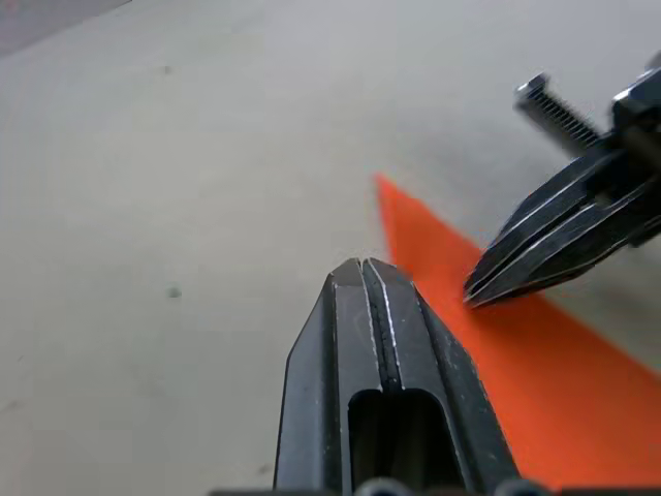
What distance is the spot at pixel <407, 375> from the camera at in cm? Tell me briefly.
6.0 cm from the camera.

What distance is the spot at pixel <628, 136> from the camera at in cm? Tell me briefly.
12.6 cm from the camera.

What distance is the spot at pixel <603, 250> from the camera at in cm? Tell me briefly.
12.4 cm from the camera.

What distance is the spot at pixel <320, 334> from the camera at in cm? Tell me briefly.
6.8 cm from the camera.

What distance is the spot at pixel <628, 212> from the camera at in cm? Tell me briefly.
12.5 cm from the camera.

